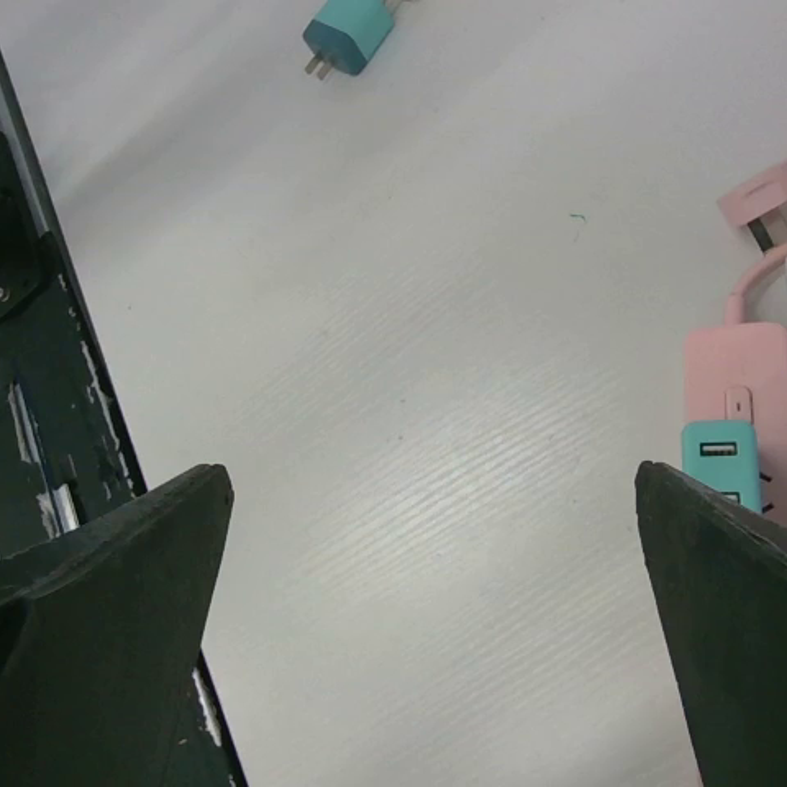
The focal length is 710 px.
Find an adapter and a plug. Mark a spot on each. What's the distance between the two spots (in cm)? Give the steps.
Adapter: pixel (741, 381), depth ≈ 29.9 cm
Plug: pixel (350, 48), depth ≈ 45.7 cm
Difference in the image plane ≈ 28.7 cm
Depth difference = 45.7 - 29.9 = 15.8 cm
Straight-line distance = √(difference in the image plane² + depth difference²) = √(28.7² + 15.8²) = 32.8 cm
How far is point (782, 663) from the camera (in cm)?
8.5
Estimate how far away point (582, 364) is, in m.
0.357
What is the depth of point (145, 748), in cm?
10.8
